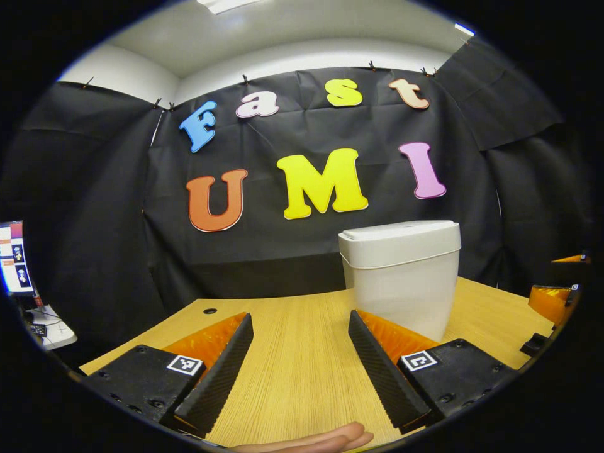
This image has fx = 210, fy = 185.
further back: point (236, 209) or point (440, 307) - point (236, 209)
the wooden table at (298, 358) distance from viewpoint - 32.2 cm
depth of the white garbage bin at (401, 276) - 24.1 cm
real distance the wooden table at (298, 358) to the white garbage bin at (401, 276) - 27.7 cm
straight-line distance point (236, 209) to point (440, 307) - 74.8 cm
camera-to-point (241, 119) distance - 79.4 cm
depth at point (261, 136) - 79.0 cm
